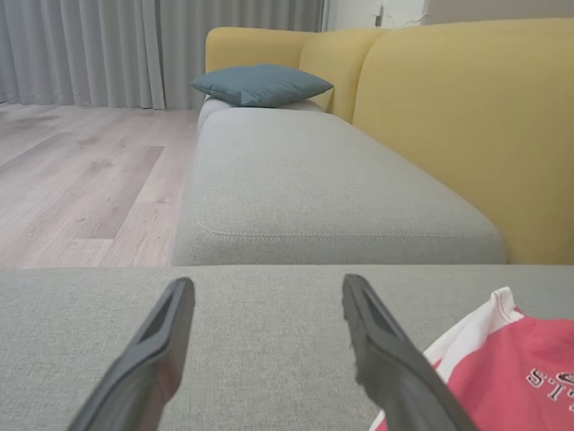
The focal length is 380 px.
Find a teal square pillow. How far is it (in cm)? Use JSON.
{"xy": [260, 85], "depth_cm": 156.1}
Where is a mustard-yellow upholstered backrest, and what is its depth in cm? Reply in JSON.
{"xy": [544, 130], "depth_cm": 60.8}
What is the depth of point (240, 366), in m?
0.275
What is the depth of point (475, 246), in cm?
62.0
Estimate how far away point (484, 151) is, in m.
0.748
